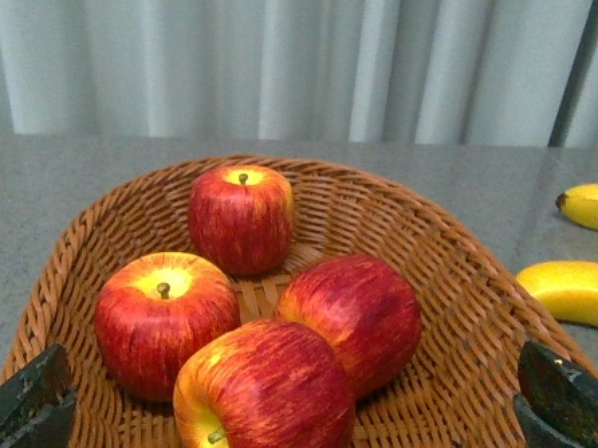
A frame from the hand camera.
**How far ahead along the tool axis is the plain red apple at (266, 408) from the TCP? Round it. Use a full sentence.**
Depth-wise, along the approach, the plain red apple at (266, 408) lies in front of the fingers by 0.06 m.

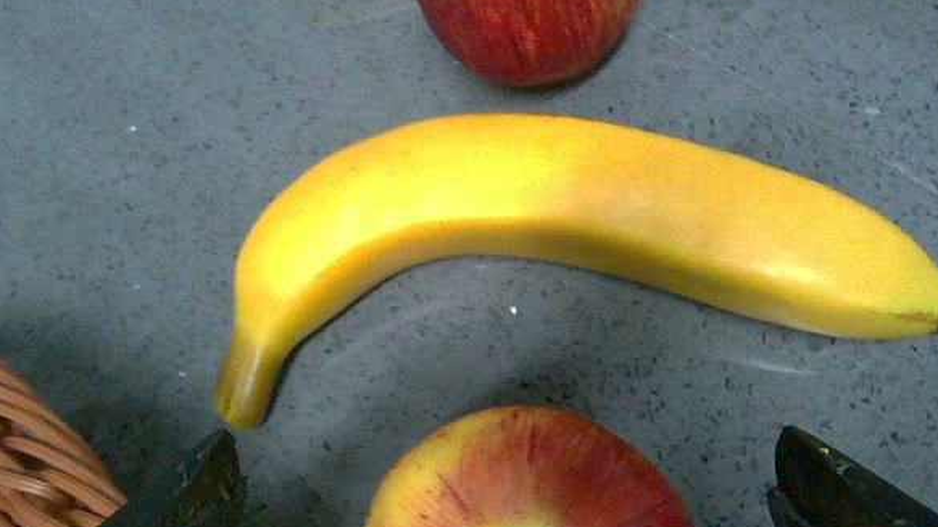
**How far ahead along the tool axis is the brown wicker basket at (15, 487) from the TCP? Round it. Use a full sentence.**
Depth-wise, along the approach, the brown wicker basket at (15, 487) lies in front of the fingers by 0.02 m.

